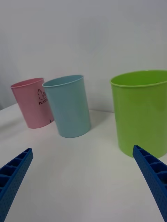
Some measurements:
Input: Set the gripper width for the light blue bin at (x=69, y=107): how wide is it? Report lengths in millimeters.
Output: Close to 140 mm.
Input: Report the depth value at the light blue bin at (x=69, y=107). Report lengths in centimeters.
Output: 47.5 cm or so.
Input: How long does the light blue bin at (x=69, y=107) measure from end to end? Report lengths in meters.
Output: I'd say 0.257 m.
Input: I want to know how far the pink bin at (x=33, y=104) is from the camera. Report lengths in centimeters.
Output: Somewhere near 61.6 cm.
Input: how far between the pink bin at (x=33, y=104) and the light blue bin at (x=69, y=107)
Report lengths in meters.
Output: That's roughly 0.227 m.
